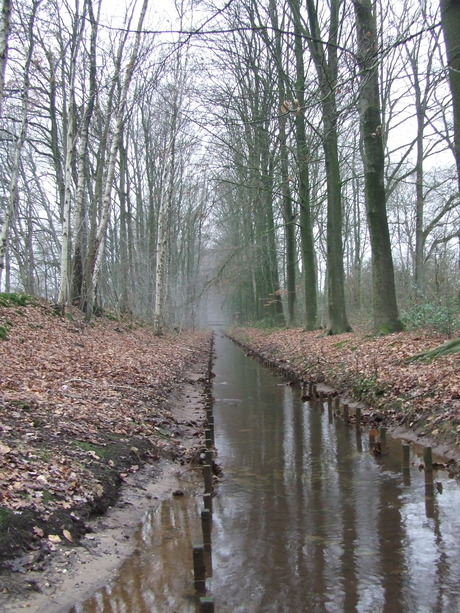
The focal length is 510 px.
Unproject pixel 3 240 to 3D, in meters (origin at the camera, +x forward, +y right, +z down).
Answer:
(12.23, -5.43, -1.58)

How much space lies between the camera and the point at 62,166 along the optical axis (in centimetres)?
2367

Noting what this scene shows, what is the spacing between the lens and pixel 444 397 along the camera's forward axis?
7559 mm

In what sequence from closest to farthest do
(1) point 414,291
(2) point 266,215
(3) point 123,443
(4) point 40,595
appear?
(4) point 40,595
(3) point 123,443
(1) point 414,291
(2) point 266,215

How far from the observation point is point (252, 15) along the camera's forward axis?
47.8ft

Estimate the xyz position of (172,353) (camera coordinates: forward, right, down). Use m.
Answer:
(18.64, -2.10, 1.72)

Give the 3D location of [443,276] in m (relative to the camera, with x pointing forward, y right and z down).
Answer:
(19.20, 8.04, -1.13)

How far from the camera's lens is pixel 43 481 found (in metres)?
4.81

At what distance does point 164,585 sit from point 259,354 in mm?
19495

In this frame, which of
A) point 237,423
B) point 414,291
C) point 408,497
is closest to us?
point 408,497

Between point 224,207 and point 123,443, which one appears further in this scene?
point 224,207

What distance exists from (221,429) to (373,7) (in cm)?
993

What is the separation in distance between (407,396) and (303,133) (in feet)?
43.1

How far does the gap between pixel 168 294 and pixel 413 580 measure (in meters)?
29.9

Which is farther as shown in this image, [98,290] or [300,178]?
[98,290]

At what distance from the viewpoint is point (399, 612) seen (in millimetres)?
3469

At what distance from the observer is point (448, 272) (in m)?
22.2

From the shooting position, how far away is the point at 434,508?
16.8 ft

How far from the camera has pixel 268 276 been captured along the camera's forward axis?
36688 mm

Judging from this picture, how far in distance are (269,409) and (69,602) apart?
798 cm

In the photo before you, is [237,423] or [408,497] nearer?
[408,497]

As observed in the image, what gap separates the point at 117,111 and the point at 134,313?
16934mm

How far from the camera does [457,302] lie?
12898 mm
